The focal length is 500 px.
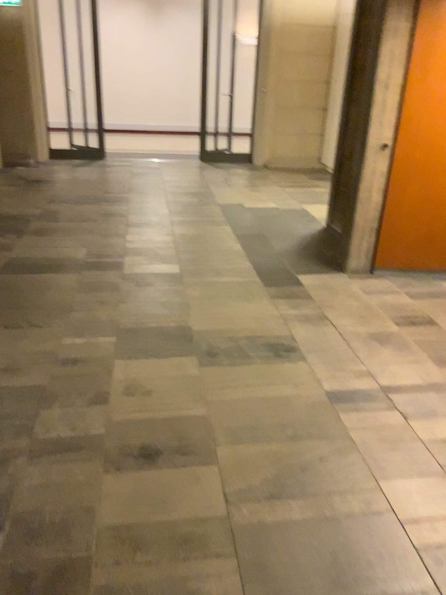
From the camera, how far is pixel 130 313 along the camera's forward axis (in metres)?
3.20

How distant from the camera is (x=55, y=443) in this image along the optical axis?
205 centimetres

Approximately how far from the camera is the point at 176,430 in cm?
218

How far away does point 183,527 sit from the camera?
1.71 meters

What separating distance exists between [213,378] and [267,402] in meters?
0.32

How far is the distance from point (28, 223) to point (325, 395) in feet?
12.0

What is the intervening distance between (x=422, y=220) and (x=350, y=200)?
3.43 ft

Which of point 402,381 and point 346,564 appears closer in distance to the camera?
point 346,564

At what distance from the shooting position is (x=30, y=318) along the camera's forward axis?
10.1ft

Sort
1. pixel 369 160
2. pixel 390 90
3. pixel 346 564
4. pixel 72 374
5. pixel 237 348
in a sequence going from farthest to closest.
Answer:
1. pixel 369 160
2. pixel 390 90
3. pixel 237 348
4. pixel 72 374
5. pixel 346 564

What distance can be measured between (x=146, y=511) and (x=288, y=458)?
0.62 meters

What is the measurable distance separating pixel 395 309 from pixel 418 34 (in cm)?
184

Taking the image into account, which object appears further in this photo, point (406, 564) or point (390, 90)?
point (390, 90)

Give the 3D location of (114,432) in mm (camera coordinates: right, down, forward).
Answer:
(-465, 607, 2139)

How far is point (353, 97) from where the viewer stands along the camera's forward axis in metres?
4.68

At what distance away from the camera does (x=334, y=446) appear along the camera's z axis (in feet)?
7.02

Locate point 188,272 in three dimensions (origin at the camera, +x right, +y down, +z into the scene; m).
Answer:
(-0.27, -0.15, 3.91)

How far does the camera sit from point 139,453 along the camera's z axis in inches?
79.9

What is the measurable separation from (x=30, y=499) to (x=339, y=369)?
65.0 inches

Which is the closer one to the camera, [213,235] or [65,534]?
[65,534]

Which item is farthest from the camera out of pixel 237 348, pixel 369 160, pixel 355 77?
pixel 355 77

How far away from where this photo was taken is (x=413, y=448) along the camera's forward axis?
84.6 inches

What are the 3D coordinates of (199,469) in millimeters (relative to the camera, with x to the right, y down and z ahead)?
(-88, 704, 1964)
